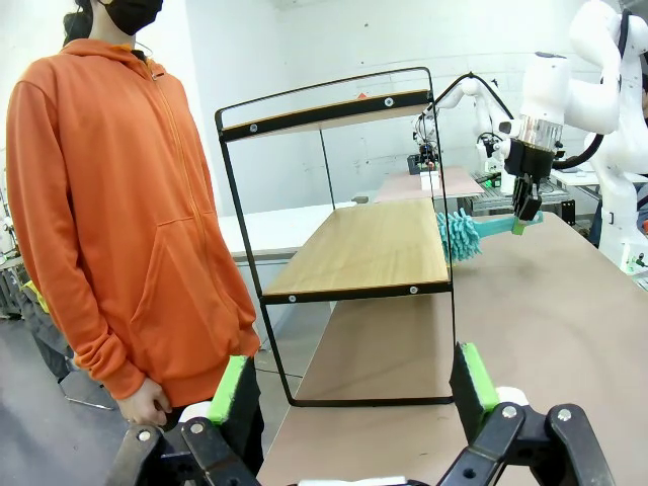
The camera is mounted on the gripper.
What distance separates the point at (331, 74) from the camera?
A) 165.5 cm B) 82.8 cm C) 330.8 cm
C)
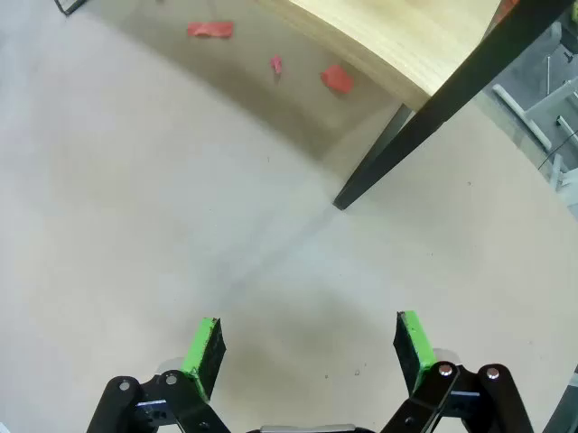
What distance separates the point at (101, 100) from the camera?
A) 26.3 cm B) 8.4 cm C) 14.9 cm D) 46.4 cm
A)
